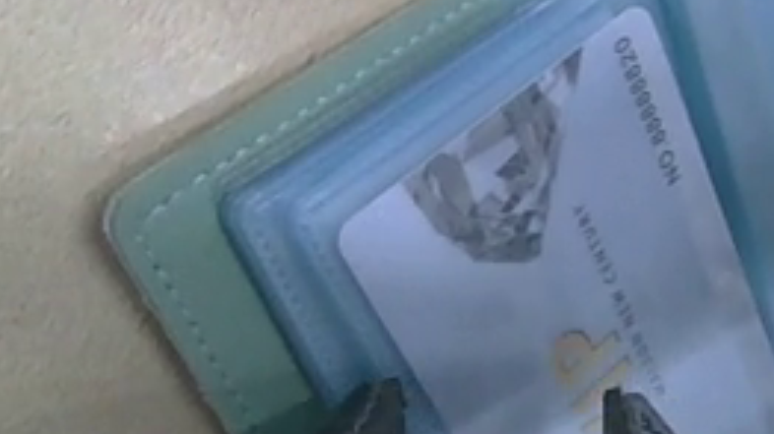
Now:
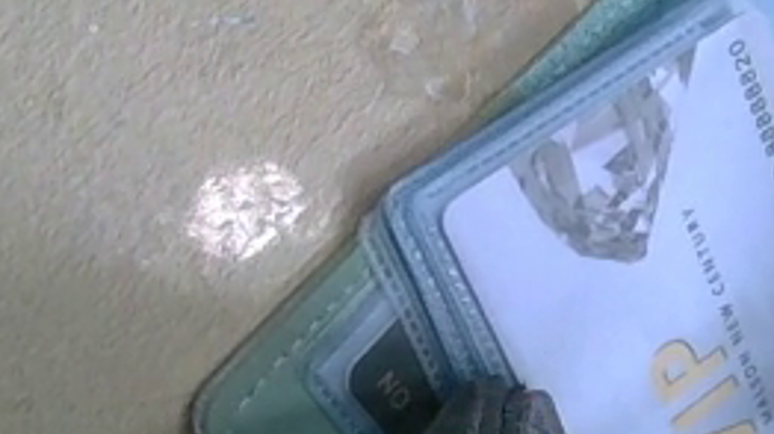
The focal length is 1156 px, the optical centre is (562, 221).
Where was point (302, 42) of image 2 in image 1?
out of view
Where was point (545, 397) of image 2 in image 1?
moved
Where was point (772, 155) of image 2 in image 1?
moved
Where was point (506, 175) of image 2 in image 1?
moved
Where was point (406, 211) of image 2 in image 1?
moved
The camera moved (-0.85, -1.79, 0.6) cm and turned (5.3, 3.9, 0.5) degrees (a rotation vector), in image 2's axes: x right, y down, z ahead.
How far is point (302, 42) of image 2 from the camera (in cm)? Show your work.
In image 1: out of view, so can't triangulate
Depth by eye ≈ 13.1 cm
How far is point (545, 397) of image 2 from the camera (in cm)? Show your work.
In image 1: it moved, so can't triangulate
Depth by eye ≈ 14.0 cm
